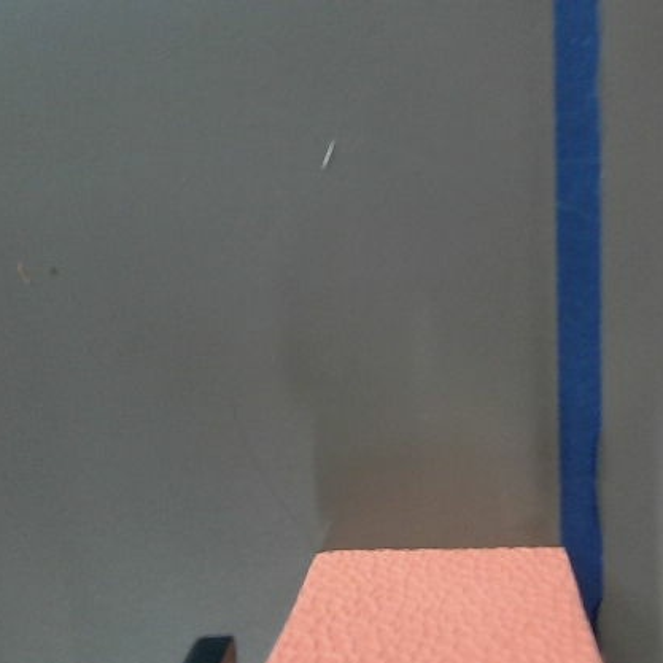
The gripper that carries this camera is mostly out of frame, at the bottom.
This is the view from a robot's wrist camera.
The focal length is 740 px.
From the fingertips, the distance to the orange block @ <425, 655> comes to 3.4cm.
